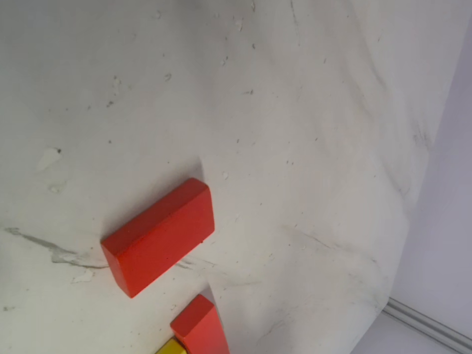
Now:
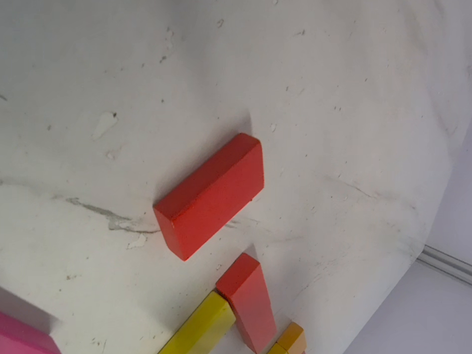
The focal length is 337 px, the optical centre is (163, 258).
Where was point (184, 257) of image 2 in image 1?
[131, 294]
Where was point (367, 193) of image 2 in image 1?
[326, 243]
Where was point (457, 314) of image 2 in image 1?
out of view
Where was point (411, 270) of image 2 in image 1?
[377, 322]
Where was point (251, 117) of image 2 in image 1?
[202, 164]
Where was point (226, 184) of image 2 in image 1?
[174, 225]
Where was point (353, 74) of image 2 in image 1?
[303, 133]
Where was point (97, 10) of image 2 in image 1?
[42, 55]
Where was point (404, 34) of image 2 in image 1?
[350, 102]
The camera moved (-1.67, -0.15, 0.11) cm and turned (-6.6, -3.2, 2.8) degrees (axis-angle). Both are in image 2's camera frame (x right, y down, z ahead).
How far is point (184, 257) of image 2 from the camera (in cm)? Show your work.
Match in image 1: (131, 294)
Lens distortion: small
Without the rotation = (131, 294) rotated by (6.6, 3.2, -2.8) degrees = (151, 256)
Disparity in x = 151 − 184 = -33 px
Pixels from centre = 151 − 163 = -12 px
Depth = (focal length × move right − pixels from centre × move ahead) ÷ disparity = (337 × (-1.67) − (-12) × 0.11) ÷ (-33) = (-562.79 − (-1.32)) ÷ (-33) = -561.47 ÷ (-33) = 17.0 cm
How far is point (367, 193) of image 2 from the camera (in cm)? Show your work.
Match in image 1: (326, 243)
Lens distortion: small
Without the rotation = (326, 243) rotated by (6.6, 3.2, -2.8) degrees = (350, 194)
Disparity in x = 350 − 367 = -17 px
Pixels from centre = 350 − 163 = 187 px
Depth = (focal length × move right − pixels from centre × move ahead) ÷ disparity = (337 × (-1.67) − 187 × 0.11) ÷ (-17) = (-562.79 − 20.57) ÷ (-17) = -583.36 ÷ (-17) = 34.3 cm
